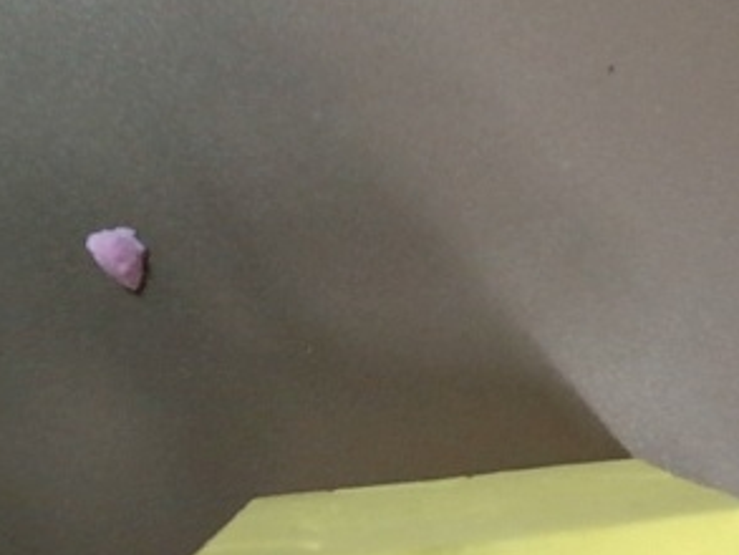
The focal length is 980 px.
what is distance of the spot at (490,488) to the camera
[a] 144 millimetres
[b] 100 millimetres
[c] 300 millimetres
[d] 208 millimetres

a

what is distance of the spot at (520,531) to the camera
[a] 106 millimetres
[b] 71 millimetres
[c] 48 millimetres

a

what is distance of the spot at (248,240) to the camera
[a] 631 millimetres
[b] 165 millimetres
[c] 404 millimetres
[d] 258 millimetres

b

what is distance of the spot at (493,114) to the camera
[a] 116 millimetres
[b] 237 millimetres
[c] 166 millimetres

c

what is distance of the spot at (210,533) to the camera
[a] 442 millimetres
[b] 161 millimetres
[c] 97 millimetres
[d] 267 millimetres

b

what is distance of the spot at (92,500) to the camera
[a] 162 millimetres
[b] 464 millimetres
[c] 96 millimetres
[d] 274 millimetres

a

